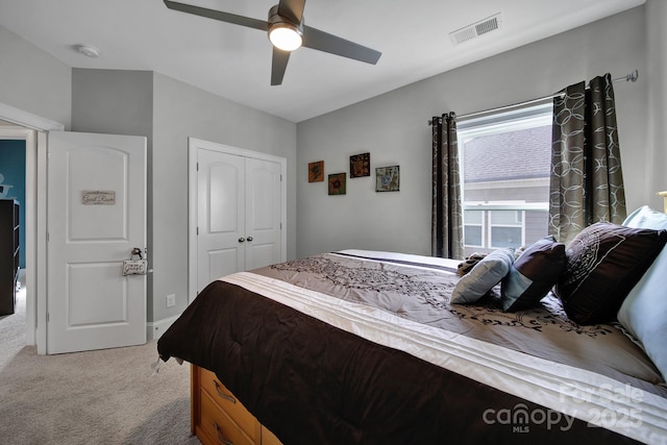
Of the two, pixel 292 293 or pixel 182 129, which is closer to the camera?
pixel 292 293

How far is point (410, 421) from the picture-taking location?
697 millimetres

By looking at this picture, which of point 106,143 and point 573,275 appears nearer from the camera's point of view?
point 573,275

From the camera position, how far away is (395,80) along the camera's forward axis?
9.70 feet

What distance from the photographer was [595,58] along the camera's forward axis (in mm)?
2045

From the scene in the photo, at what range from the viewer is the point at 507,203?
2.56 m

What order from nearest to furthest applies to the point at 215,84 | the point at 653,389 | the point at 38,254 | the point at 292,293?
the point at 653,389 → the point at 292,293 → the point at 38,254 → the point at 215,84

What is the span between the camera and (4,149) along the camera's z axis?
15.8 feet

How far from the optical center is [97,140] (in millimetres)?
2508

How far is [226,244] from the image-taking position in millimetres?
3361

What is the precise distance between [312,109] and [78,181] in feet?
8.64

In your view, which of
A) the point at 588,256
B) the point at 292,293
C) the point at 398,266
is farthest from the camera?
the point at 398,266

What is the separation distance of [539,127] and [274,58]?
7.46ft

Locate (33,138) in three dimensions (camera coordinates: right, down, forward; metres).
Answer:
(-2.66, -0.75, 2.44)

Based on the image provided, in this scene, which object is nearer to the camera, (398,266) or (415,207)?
(398,266)

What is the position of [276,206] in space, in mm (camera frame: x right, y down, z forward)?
(-819, -225, 3959)

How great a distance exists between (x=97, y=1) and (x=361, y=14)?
1.79m

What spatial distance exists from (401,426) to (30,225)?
3405mm

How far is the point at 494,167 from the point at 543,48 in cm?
99

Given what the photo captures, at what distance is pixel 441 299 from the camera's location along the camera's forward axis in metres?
1.22

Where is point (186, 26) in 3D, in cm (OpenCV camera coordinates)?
(-113, -150, 210)

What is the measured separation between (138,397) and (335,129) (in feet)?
11.0

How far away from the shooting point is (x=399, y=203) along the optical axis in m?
3.15
